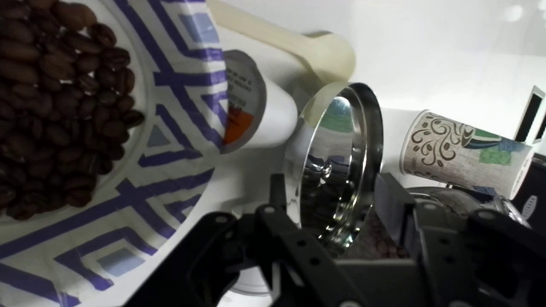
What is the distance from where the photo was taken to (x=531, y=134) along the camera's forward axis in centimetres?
107.2

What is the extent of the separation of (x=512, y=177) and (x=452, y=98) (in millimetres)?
162

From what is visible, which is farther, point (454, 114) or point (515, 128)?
point (515, 128)

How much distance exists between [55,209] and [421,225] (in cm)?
14.6

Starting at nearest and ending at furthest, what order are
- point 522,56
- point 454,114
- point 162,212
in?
point 162,212 → point 454,114 → point 522,56

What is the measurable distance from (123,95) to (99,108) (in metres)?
0.012

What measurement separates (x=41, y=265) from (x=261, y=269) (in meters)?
0.084

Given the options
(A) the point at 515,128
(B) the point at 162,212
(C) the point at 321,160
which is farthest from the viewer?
(A) the point at 515,128

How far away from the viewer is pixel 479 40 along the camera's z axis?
0.443 metres

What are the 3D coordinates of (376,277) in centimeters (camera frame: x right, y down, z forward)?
(2.9, 3.5, 9.0)

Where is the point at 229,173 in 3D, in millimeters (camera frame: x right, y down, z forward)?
(-29, 12, 198)

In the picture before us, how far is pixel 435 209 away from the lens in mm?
125

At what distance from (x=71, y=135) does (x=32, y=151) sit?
14mm

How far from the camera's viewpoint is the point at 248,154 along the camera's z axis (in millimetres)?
204

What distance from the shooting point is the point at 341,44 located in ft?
0.742

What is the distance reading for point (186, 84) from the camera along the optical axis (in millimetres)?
135

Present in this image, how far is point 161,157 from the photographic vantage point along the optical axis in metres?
0.146

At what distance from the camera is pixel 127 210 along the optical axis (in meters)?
0.140

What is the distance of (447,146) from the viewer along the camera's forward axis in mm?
350

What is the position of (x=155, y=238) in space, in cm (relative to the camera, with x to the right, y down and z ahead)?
(-5.2, 3.6, 13.7)

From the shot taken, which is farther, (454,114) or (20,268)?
(454,114)

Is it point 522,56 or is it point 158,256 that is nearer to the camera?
point 158,256

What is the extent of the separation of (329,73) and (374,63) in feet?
0.240
